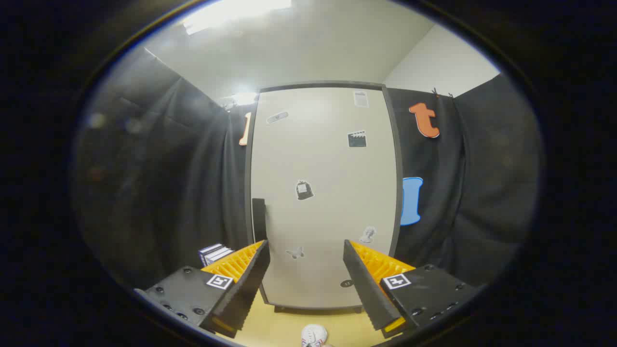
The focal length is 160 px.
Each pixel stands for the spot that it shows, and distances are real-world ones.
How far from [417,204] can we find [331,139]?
2.280ft

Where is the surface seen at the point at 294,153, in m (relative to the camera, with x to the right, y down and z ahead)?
(-0.040, -0.064, 0.330)

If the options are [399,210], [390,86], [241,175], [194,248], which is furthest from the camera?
[390,86]

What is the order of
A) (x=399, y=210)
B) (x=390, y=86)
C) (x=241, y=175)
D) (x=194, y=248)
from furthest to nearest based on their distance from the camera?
1. (x=390, y=86)
2. (x=241, y=175)
3. (x=194, y=248)
4. (x=399, y=210)

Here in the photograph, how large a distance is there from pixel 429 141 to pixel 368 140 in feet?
2.118

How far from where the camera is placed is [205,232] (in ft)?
2.388

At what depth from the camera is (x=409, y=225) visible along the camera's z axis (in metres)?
0.728

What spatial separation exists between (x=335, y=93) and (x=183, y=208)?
89.4 centimetres

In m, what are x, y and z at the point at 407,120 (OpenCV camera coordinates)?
(0.527, -0.382, 0.711)

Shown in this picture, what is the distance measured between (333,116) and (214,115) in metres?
0.945

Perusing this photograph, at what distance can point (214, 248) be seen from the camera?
53.0cm

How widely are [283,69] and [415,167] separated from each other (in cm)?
207.8

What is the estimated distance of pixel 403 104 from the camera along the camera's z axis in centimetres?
71.2

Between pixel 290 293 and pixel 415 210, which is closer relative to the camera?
pixel 290 293

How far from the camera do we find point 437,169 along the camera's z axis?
66.8cm

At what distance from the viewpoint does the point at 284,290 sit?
0.310 m

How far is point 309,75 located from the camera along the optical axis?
174.8 cm

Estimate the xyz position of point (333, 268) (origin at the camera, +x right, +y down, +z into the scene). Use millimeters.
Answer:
(47, 235, 311)

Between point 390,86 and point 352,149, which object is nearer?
point 352,149

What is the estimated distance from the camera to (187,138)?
645 mm

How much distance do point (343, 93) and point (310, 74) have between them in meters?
1.991

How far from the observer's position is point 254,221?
305 mm

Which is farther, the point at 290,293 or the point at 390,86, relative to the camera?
the point at 390,86
